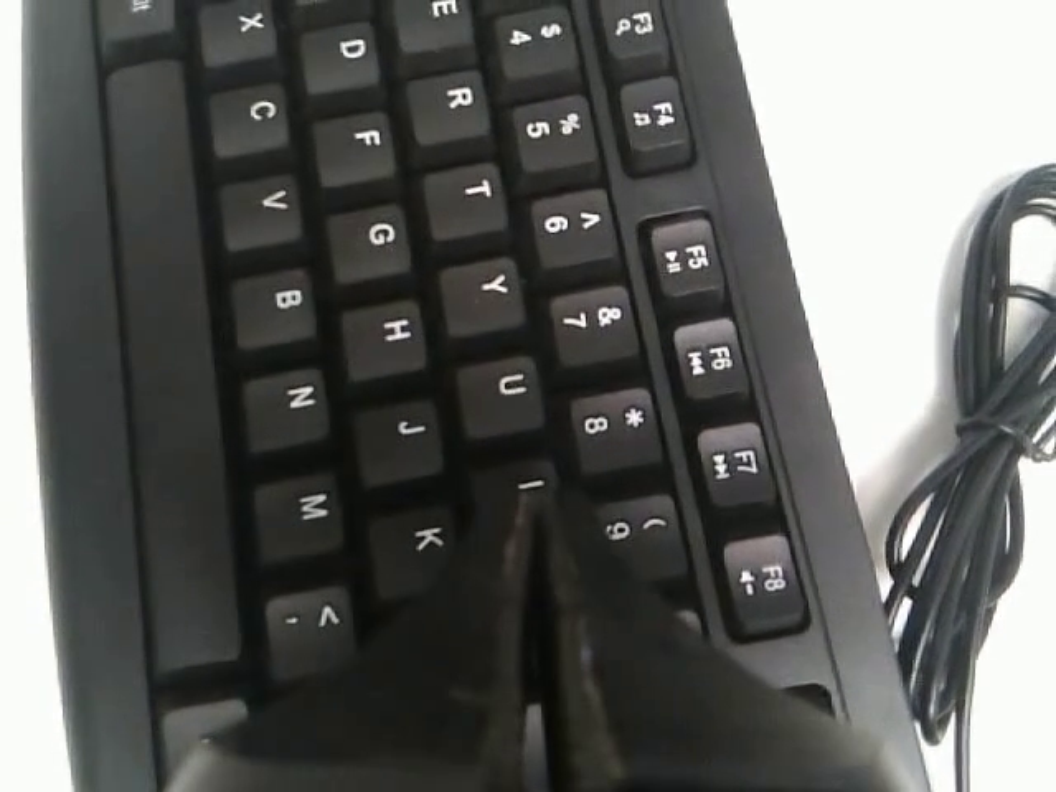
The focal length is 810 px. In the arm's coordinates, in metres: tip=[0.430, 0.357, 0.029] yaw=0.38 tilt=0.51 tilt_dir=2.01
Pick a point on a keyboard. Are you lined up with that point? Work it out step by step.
Keyboard: at (383, 264)
Spot straight below the gripper: (536, 575)
Gap right in the image ≈ -0.030 m
Gap up in the image ≈ 0.056 m
Image right, in the arm's axes = (cos(yaw), sin(yaw)) = (cos(0.38), sin(0.38)) = (0.929, 0.371)
Image up, in the arm's axes = (-sin(yaw), cos(yaw)) = (-0.371, 0.929)
Move = gap right × image right + gap up × image up = -0.030 × (0.929, 0.371) + 0.056 × (-0.371, 0.929) = (-0.049, 0.041) m
Goal = tip + move = (0.430, 0.357) + (-0.049, 0.041) = (0.381, 0.398) m
Distance to move = √((-0.049)² + 0.041²) = 0.064 m
Lined up (within 0.02 m)? 0.064 ≥ 0.02, so no
